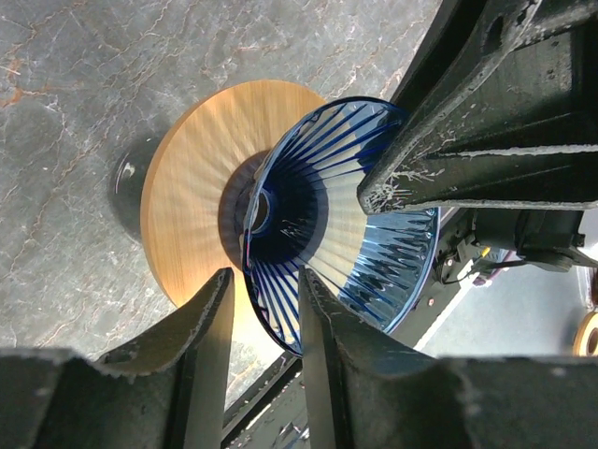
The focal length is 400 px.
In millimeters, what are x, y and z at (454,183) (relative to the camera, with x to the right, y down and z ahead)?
(56, -15, 150)

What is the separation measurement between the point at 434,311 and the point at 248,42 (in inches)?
15.46

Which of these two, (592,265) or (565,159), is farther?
(592,265)

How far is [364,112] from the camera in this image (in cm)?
15.4

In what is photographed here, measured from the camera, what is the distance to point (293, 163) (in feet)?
0.605

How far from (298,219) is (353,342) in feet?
0.424

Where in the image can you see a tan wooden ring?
(194,187)

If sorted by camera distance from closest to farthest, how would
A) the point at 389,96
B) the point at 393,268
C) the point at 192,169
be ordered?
1. the point at 192,169
2. the point at 393,268
3. the point at 389,96

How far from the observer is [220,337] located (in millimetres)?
105

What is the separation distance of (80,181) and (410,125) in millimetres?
218

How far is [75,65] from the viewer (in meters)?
0.245

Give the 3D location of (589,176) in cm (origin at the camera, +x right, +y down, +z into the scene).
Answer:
(9.1, -1.5, 13.4)

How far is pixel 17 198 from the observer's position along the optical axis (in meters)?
0.236

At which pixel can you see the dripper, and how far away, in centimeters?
(334, 243), 19.9 centimeters

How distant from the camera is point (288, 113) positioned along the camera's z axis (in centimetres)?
18.1

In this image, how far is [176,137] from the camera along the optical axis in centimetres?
15.2

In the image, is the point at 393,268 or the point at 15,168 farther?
the point at 15,168

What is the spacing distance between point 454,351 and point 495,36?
54.8 centimetres

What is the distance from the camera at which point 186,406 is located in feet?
0.206
